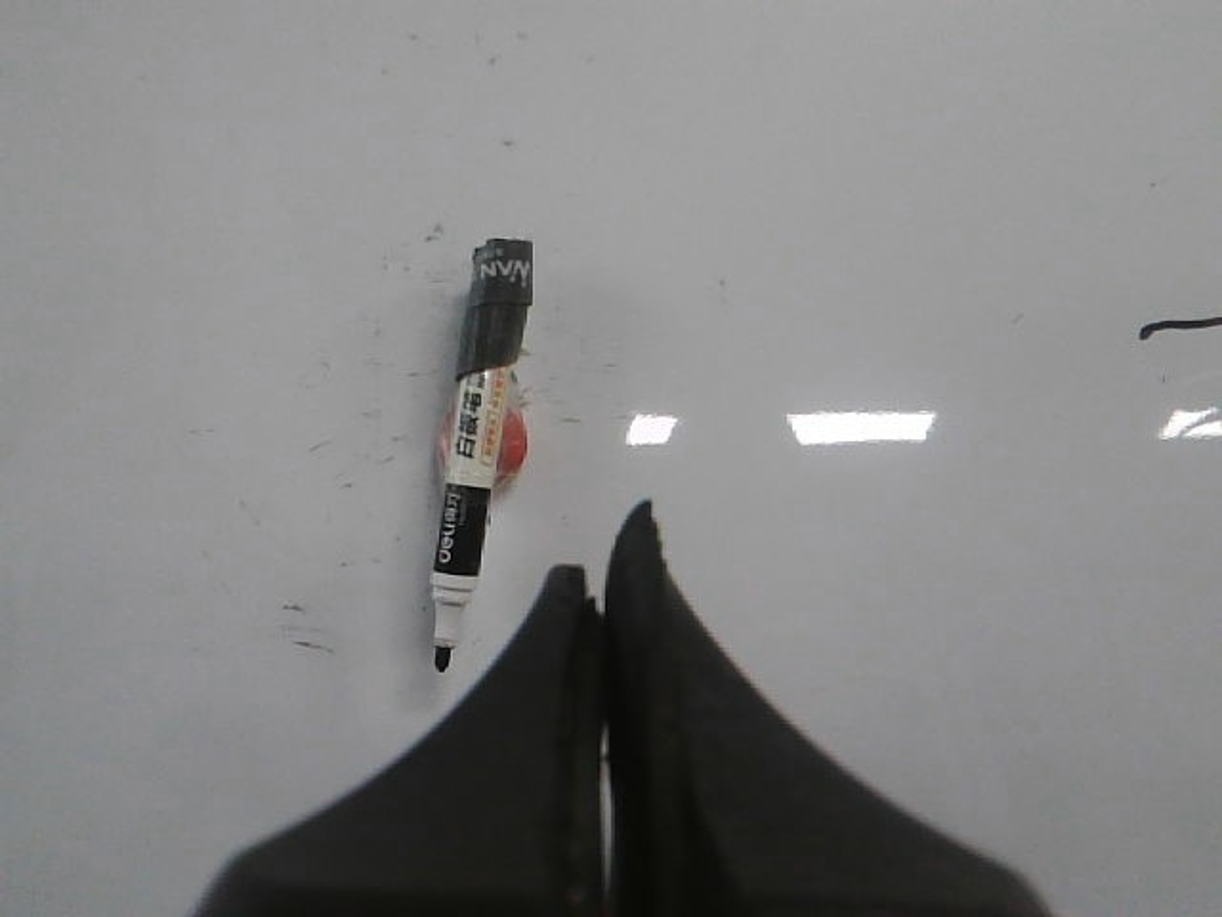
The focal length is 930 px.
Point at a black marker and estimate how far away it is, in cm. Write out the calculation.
Location: (503, 262)
Opposite edges: (442, 670), (508, 239)
Size in pixels = sqrt((508 - 442)^2 + (670 - 239)^2) = 436 px
Physical size ≈ 14.2 cm
Distance = focal length * physical size / size in pixels = 930 * 14.2 / 436 = 30.3 cm
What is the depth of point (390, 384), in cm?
32.5
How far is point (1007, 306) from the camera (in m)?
0.344
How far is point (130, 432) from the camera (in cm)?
31.6
